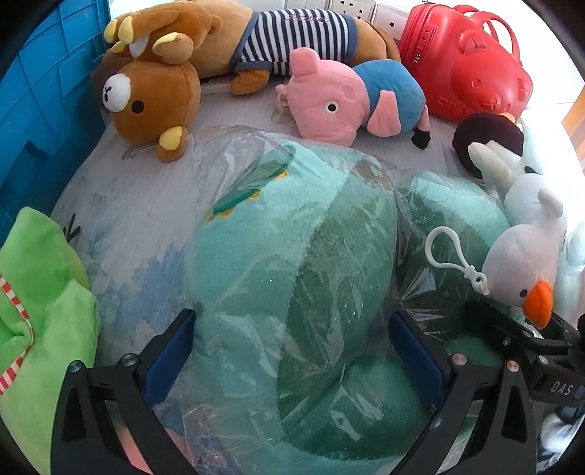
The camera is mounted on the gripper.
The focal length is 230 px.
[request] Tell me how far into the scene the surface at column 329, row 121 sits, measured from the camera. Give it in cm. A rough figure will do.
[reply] About 19 cm
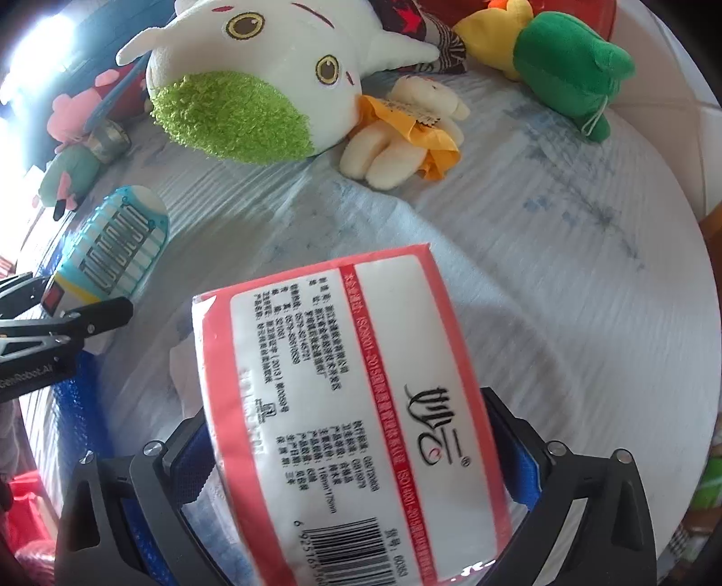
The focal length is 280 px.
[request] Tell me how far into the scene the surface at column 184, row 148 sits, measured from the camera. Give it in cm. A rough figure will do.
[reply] About 20 cm
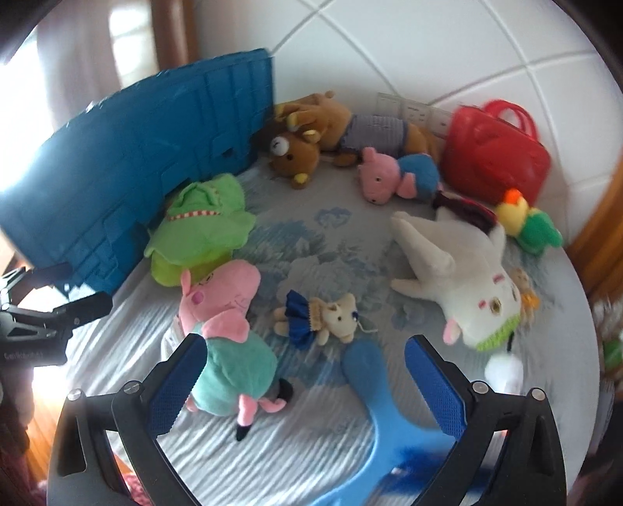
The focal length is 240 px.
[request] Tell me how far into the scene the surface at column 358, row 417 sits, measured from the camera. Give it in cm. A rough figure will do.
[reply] About 25 cm
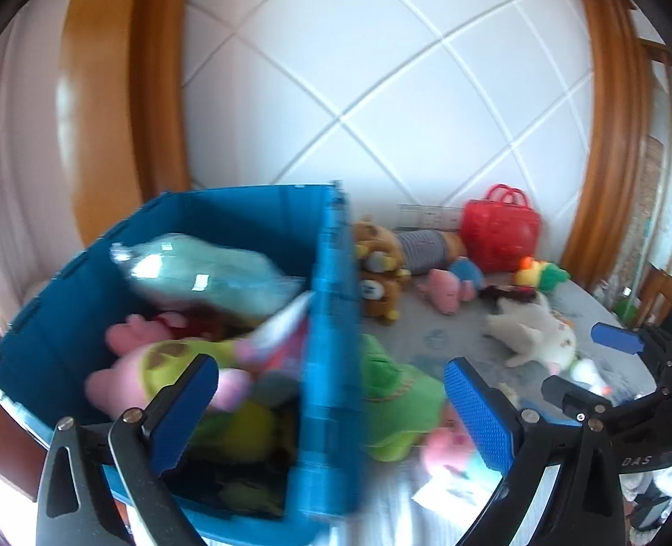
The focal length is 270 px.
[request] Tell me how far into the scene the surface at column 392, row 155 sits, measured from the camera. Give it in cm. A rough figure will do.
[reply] About 74 cm
